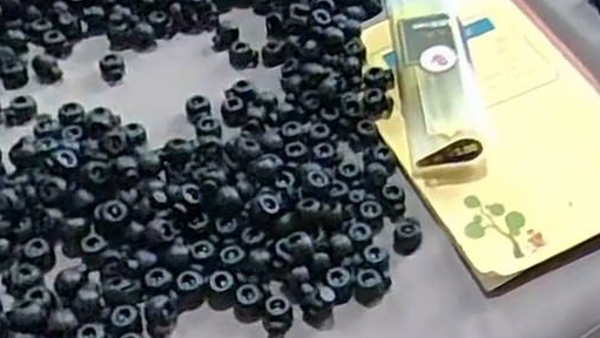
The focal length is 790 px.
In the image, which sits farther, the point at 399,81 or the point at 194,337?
the point at 399,81

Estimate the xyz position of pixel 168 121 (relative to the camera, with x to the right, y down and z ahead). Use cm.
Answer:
(-8.1, -3.0, 50.2)

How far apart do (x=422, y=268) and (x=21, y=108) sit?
0.267m

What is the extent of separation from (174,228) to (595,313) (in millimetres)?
231

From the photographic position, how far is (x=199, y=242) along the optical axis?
430mm

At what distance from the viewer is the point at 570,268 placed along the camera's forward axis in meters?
0.419

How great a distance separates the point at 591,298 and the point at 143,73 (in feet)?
1.046

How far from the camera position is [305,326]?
40.5 centimetres

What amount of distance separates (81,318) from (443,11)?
0.285m

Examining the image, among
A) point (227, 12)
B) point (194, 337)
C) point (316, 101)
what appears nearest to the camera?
point (194, 337)

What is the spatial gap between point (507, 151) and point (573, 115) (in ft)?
0.184

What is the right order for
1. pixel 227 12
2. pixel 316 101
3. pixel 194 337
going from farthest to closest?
pixel 227 12
pixel 316 101
pixel 194 337

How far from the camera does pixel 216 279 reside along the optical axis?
41.3cm

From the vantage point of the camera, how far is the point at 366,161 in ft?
1.524

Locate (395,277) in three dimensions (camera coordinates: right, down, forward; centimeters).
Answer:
(5.1, 5.8, 42.0)

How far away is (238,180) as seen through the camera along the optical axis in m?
0.456

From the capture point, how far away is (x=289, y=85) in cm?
50.6

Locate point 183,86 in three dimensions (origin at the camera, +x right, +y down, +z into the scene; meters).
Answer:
(-0.075, -0.054, 0.526)

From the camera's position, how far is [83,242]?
43.4 centimetres

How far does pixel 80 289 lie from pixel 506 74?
0.962ft

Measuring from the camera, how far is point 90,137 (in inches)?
18.83

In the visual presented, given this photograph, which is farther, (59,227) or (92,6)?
(92,6)

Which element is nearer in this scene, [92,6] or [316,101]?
[316,101]
